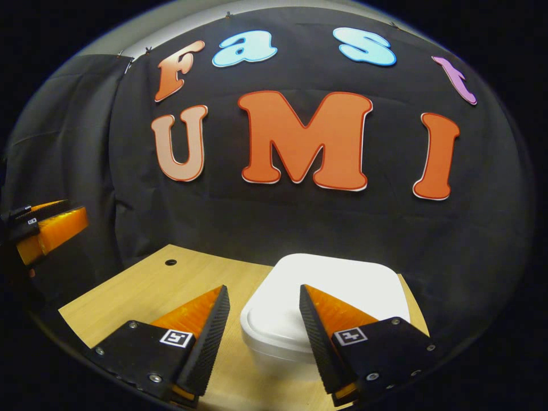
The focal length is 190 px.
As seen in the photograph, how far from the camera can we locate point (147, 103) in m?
0.483

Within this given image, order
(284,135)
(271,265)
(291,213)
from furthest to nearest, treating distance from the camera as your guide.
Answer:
(271,265)
(291,213)
(284,135)

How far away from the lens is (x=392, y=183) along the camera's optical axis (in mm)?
407

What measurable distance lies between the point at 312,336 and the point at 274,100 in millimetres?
501

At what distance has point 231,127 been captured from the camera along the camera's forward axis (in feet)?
1.475

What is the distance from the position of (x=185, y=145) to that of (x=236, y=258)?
0.507 m

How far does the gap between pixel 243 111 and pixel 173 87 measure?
0.329 meters

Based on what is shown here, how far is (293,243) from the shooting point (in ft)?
1.847

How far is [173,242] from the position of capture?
748 mm

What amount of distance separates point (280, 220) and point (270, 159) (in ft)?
0.667

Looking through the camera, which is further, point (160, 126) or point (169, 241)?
point (169, 241)

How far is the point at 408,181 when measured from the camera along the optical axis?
0.390 metres

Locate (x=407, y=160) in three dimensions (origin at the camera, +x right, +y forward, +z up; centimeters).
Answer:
(35.1, 36.8, 13.4)

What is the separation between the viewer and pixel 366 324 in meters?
0.067

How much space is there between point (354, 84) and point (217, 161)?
17.98 inches

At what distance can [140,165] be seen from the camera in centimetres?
59.1

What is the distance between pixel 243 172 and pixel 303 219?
8.95 inches

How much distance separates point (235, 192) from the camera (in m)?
0.536

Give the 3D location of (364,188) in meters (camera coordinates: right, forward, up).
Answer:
(0.236, 0.433, 0.051)

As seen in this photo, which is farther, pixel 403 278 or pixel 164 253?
pixel 164 253

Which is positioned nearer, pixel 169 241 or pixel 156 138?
pixel 156 138

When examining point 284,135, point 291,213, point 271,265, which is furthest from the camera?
point 271,265

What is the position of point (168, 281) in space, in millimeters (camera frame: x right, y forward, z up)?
(-370, 512, -305)
